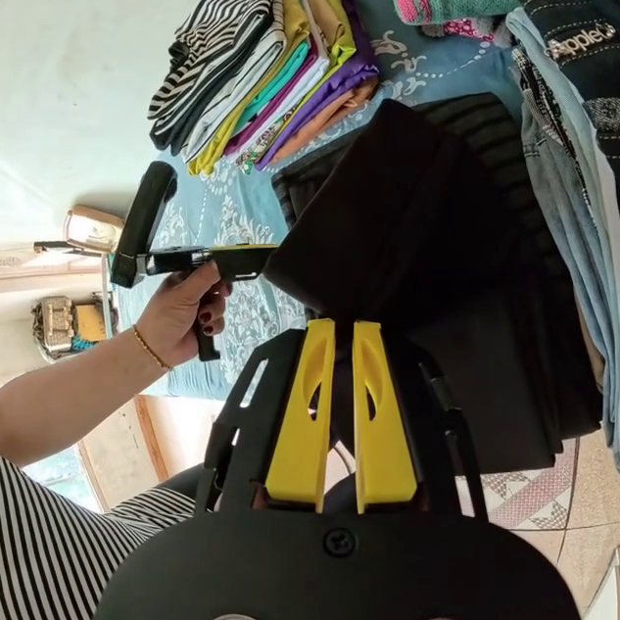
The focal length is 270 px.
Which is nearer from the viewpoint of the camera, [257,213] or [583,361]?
[583,361]

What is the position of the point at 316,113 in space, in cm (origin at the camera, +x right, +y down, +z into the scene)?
(0.4, -35.5, 42.7)

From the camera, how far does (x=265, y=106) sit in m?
0.424

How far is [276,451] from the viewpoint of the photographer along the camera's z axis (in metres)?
0.067

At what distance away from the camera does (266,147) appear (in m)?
0.518

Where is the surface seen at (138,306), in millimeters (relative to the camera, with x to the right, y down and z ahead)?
(-944, -35, 1362)

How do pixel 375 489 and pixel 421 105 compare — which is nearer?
pixel 375 489

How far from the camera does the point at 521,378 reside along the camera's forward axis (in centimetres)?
21.0

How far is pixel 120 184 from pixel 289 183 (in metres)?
1.489

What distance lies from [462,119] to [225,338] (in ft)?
2.386

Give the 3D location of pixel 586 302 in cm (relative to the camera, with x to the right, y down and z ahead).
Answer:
(25.5, -1.3, 17.3)

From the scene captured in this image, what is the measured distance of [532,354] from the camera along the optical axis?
0.205m

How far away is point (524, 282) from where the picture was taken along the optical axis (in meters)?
0.225

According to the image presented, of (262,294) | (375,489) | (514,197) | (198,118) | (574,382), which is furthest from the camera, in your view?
(262,294)

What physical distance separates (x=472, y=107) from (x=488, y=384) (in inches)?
13.46

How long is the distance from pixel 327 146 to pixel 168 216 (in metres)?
0.921

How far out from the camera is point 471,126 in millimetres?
262

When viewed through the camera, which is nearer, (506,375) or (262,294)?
(506,375)

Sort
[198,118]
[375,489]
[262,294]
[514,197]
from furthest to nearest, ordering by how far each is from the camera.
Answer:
[262,294] → [198,118] → [514,197] → [375,489]

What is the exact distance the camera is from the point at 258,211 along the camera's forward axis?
646 millimetres

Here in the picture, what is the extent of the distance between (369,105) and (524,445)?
57.3 cm

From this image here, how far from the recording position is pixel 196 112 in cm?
40.0

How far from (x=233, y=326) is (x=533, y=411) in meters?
0.685
